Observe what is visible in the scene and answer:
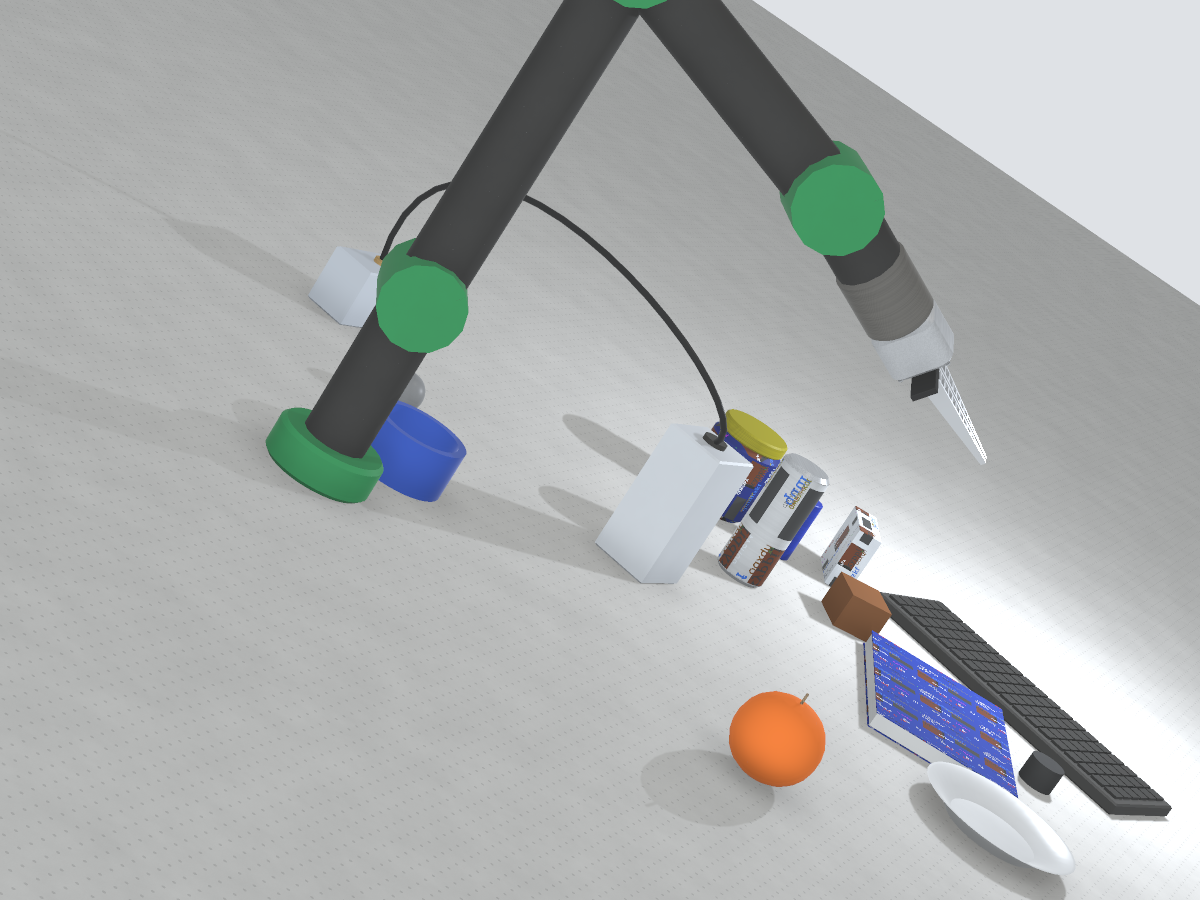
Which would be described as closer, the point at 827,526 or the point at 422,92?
the point at 827,526

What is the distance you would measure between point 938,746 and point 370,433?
0.65 m

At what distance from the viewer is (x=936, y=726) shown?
2.64 m

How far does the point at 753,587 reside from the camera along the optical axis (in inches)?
108.54

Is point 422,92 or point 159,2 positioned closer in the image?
point 159,2

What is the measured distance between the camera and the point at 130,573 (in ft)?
6.44

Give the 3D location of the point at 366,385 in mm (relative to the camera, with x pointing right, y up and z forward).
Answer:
(-195, 54, 2296)

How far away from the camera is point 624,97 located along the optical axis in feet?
15.94

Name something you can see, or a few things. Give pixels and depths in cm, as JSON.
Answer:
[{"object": "book", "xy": [934, 714], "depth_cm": 266.8}]

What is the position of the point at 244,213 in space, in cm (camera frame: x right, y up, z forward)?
(-37.6, 25.0, 291.1)

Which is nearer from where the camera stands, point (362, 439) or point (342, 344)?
point (362, 439)

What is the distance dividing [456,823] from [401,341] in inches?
20.13

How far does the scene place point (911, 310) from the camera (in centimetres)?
226.4

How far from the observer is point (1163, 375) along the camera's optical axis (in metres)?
5.55

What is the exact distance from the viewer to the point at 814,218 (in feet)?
7.20

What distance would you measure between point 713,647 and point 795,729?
28.2cm

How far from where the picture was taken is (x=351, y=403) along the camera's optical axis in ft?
7.55

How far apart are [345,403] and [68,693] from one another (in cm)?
59.8
